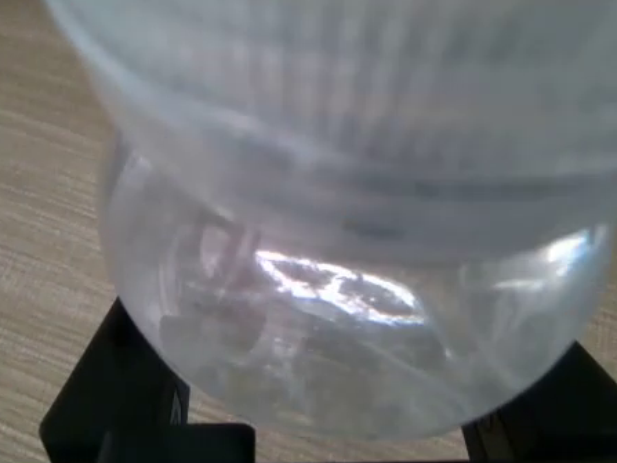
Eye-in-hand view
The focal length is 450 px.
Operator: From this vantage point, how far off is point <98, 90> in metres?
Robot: about 0.237 m
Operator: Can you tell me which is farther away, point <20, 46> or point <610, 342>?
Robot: point <20, 46>
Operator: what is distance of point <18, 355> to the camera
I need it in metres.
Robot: about 0.190 m
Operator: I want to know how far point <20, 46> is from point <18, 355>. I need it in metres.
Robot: about 0.182 m
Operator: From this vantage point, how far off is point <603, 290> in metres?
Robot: about 0.207 m
